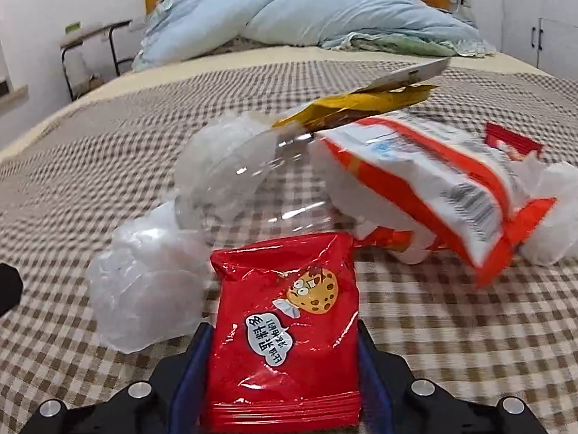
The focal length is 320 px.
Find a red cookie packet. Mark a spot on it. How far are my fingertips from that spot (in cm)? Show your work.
Where the fingertips would meet: at (281, 329), depth ≈ 12.9 cm
Red cookie packet: at (285, 339), depth ≈ 11.0 cm
Forward = object depth - fingertip depth = 11.0 - 12.9 = -1.9 cm
Right of the fingertips ≈ 0.1 cm
Down from the fingertips ≈ -0.2 cm
Distance = sqrt(forward^2 + right^2 + down^2) = sqrt((-1.9)^2 + 0.1^2 + (-0.2)^2) = 1.9 cm
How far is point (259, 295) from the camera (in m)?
0.121
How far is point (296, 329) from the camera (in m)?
0.111
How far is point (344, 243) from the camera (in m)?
0.129
